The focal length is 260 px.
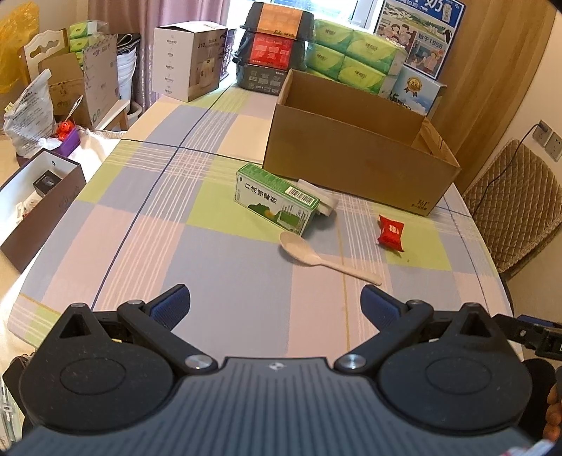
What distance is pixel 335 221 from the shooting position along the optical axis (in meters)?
0.40

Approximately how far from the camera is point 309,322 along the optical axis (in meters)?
0.28

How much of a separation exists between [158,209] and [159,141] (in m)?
0.18

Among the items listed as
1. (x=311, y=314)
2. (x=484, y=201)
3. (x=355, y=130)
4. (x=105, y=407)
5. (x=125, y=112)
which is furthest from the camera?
(x=125, y=112)

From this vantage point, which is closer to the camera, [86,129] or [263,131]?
[263,131]

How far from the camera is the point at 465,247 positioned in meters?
0.44

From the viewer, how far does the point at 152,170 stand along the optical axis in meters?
0.39

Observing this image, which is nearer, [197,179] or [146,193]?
[146,193]

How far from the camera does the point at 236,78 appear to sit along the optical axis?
0.66 meters

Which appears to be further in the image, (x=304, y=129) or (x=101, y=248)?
(x=304, y=129)

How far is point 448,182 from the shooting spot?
0.39 meters

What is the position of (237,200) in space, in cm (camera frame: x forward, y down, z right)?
(38.1, -3.4, -5.6)

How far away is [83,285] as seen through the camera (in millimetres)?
242

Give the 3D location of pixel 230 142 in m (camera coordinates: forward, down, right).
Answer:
(0.486, -0.156, -0.089)

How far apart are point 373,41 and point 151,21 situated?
1.37m

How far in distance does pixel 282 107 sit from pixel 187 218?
0.20m

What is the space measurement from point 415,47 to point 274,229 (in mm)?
671

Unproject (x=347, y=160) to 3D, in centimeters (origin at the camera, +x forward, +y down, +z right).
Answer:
(40.0, -10.0, 11.3)

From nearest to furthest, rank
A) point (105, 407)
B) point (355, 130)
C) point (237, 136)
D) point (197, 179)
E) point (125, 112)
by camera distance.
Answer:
point (105, 407), point (355, 130), point (197, 179), point (237, 136), point (125, 112)

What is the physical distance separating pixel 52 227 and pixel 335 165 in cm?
72.5

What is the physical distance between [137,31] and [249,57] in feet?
4.01

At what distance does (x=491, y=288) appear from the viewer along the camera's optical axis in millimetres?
374

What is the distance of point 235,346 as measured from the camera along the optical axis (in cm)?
24.7
